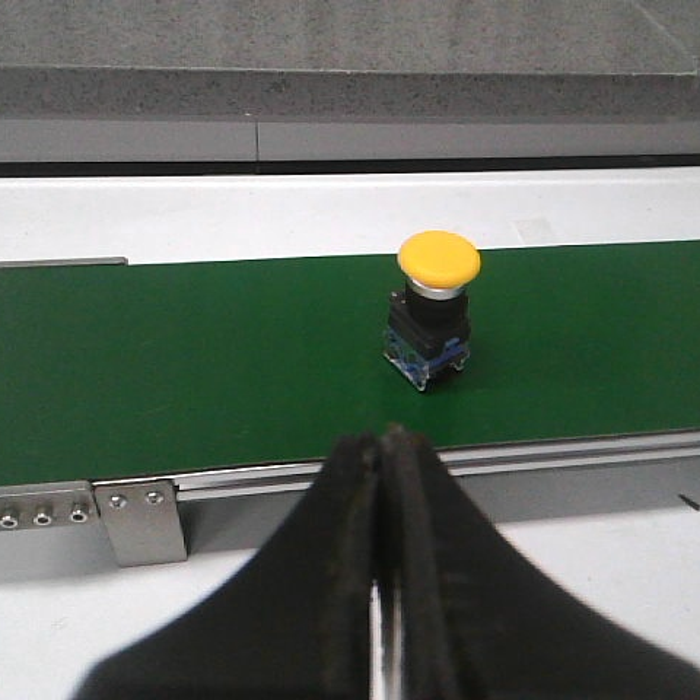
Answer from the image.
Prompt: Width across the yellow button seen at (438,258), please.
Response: 0.038 m

